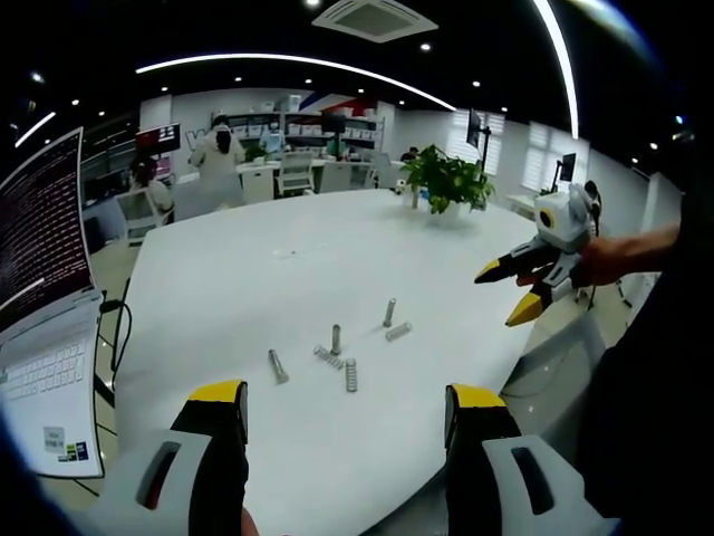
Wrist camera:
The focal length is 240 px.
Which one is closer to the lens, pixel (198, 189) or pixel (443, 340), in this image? pixel (443, 340)
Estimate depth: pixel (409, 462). 215 mm
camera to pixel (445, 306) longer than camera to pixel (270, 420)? yes
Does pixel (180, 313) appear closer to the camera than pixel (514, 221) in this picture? yes
